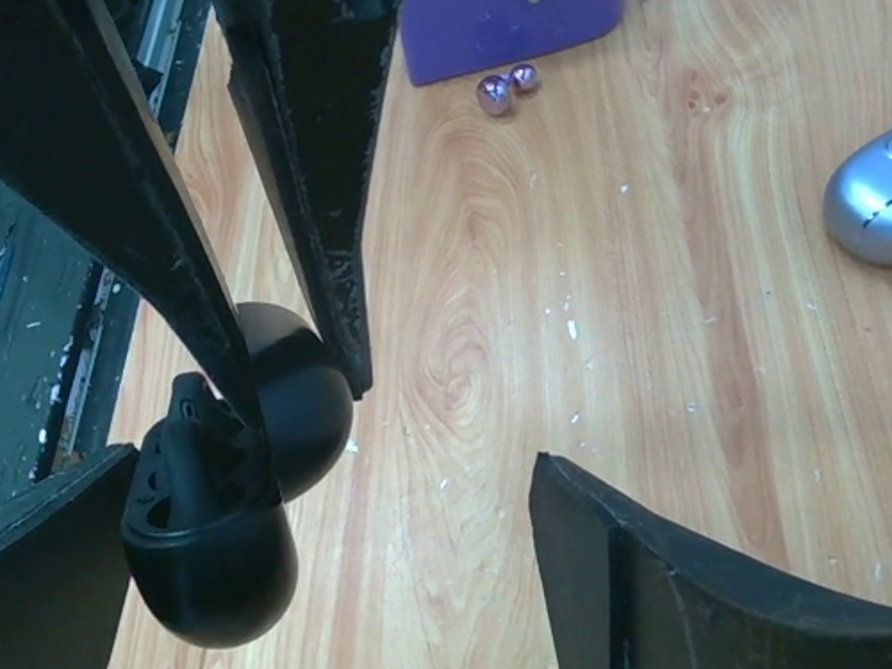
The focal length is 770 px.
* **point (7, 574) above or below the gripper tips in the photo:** Below
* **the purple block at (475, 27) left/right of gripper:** Right
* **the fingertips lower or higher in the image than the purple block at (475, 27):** Lower
